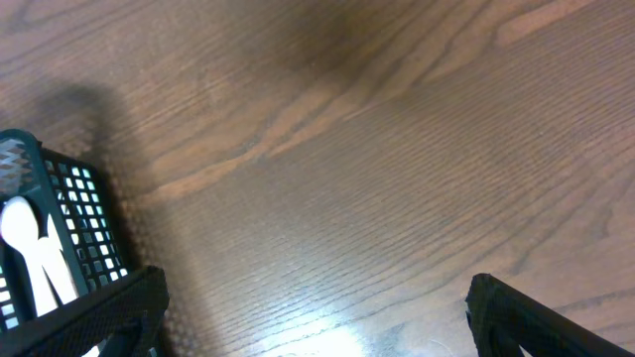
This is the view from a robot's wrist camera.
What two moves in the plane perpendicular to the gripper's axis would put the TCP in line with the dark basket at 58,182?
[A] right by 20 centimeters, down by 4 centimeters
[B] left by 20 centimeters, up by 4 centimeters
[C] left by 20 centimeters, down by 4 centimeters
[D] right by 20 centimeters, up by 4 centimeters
C
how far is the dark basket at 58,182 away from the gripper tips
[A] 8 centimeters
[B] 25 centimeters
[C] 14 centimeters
B
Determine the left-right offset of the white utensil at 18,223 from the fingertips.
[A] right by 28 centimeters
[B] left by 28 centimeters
B
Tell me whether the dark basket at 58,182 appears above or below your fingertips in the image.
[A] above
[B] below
A
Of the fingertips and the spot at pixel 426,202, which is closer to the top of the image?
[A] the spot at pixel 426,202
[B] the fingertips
A
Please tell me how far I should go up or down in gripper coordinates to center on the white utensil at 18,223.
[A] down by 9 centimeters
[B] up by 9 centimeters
A
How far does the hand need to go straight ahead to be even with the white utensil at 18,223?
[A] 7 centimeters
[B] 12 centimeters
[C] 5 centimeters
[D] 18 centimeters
D
